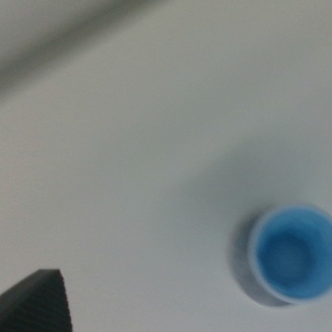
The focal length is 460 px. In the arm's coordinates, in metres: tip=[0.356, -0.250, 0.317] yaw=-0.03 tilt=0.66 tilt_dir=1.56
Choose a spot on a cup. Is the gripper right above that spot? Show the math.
Cup: pixel (295, 252)
Spot straight below the gripper: (246, 308)
Gap right in the picture ≈ 0.046 m
Gap up in the picture ≈ 0.044 m
Picture right, in the arm's axes = (cos(yaw), sin(yaw)) = (cos(-0.03), sin(-0.03)) = (1.000, -0.030)
Picture up, in the arm's axes = (-sin(yaw), cos(yaw)) = (0.030, 1.000)
Move = gap right × picture right + gap up × picture up = 0.046 × (1.000, -0.030) + 0.044 × (0.030, 1.000) = (0.047, 0.043) m
Goal = tip + move = (0.356, -0.250) + (0.047, 0.043) = (0.403, -0.207) m
Distance to move = √(0.047² + 0.043²) = 0.064 m
Lined up (within 0.02 m)? 0.064 ≥ 0.02, so no
